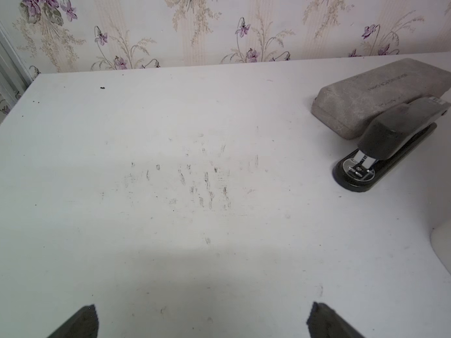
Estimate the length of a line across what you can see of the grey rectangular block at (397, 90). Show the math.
Actual span ≈ 16.7 cm
Edges: (320, 119), (448, 71)
Span in the image = √((448 − 320)² + (119 − 71)²) = 137 px
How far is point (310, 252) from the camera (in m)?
0.18
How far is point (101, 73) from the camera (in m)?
0.37
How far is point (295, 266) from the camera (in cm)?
17.4
